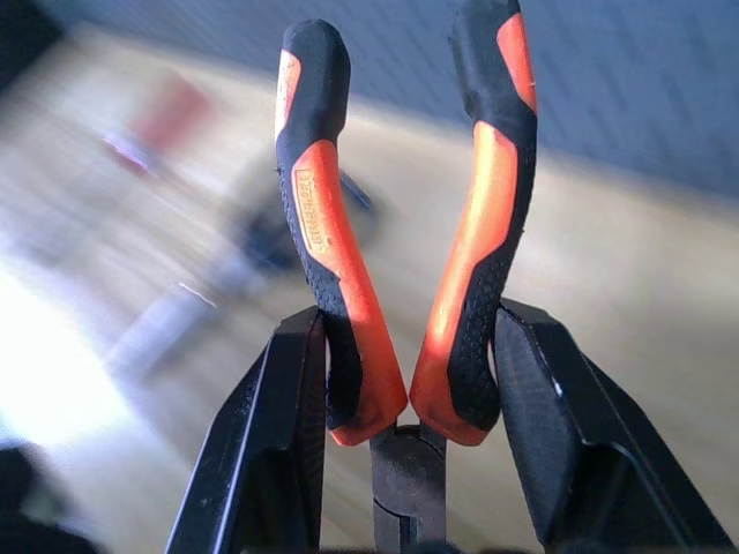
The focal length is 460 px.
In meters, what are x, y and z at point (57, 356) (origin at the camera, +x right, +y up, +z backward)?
(-0.212, -0.053, -0.310)

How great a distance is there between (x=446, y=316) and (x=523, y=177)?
1.22 inches

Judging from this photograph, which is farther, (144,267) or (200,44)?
(200,44)

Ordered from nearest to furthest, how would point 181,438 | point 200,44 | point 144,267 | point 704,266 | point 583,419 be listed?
1. point 583,419
2. point 704,266
3. point 181,438
4. point 144,267
5. point 200,44

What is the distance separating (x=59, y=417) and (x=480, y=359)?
30.0cm

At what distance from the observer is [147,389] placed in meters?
0.273

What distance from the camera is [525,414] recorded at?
0.078 m

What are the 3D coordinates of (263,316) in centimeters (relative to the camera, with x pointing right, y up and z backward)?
(-6.0, -2.3, -26.9)

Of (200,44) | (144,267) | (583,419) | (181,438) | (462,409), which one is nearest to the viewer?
(583,419)

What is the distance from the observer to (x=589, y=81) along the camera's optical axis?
19.6 cm

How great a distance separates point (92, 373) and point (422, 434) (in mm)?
276

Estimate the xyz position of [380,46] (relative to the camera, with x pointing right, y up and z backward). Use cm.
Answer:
(0.9, 13.2, -25.6)

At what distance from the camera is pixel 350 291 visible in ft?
0.298

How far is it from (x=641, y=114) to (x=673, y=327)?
94 mm

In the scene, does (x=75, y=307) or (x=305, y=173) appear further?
(x=75, y=307)

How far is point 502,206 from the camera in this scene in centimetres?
8.7

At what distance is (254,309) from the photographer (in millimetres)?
273

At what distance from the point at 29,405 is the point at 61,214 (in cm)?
17.1

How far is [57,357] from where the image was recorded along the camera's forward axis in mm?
309

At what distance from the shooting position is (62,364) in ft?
1.000

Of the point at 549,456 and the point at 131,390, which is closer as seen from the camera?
the point at 549,456

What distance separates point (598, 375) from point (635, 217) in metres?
0.192

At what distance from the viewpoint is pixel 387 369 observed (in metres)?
0.090
